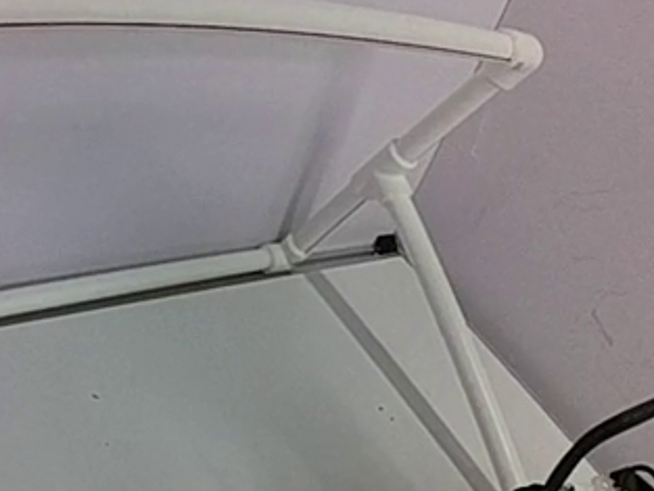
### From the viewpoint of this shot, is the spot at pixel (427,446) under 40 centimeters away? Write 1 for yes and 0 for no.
0

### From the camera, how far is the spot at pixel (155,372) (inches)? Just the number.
24.0

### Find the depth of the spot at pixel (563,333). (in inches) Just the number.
31.6

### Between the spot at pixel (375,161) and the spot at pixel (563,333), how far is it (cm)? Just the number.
31.5

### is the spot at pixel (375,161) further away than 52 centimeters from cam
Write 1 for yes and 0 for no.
1

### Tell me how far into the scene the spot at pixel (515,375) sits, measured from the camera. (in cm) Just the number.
85.6

